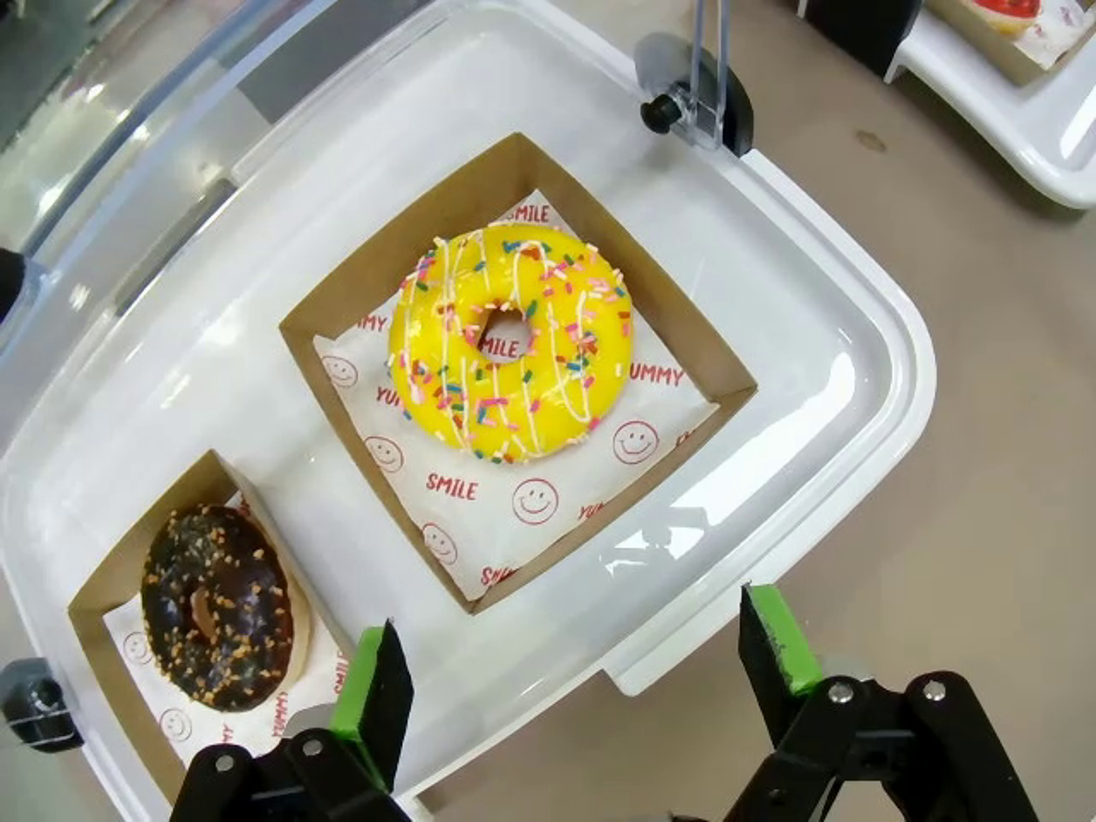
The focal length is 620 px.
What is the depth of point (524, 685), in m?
0.227
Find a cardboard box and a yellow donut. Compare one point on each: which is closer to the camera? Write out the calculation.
Cardboard box: pixel (511, 170), depth ≈ 24.3 cm
Yellow donut: pixel (511, 411), depth ≈ 21.6 cm
Compare the depths: 21.6 < 24.3
Closer: yellow donut
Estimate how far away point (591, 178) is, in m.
0.257
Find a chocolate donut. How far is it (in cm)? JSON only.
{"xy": [223, 617], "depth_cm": 21.6}
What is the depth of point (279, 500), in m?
0.256
